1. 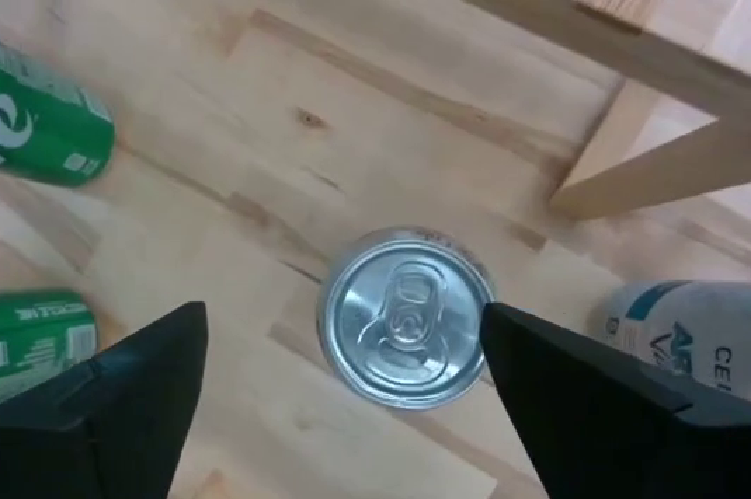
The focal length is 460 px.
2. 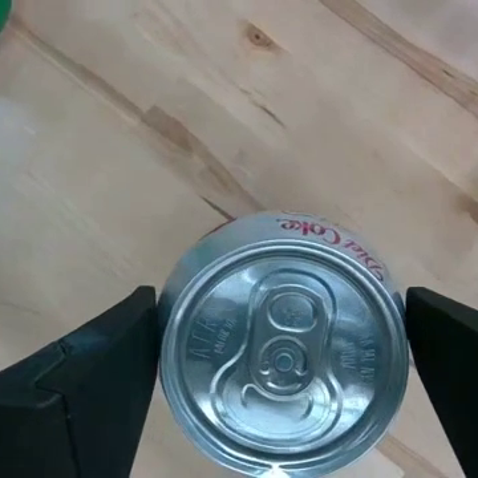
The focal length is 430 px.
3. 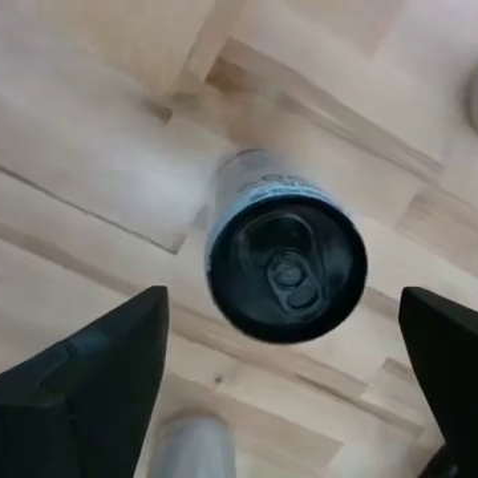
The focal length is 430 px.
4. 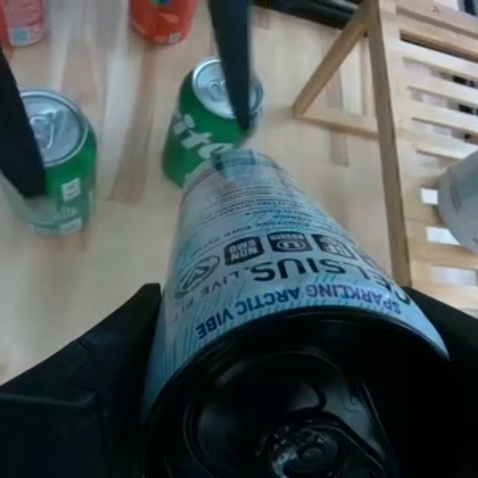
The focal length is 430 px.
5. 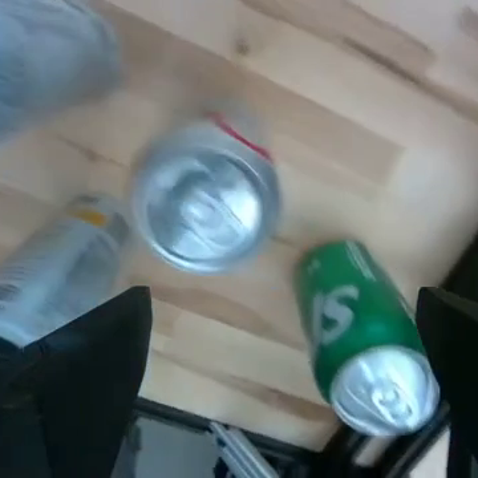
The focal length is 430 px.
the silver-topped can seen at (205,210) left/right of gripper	left
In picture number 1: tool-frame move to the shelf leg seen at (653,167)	right by 11.0 centimetres, up by 2.6 centimetres, forward by 6.4 centimetres
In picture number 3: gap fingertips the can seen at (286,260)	3.9 centimetres
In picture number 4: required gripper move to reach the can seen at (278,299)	left by 0.7 centimetres, up by 2.4 centimetres, back by 3.8 centimetres
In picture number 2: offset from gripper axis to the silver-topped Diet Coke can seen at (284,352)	left by 0.4 centimetres, down by 0.3 centimetres
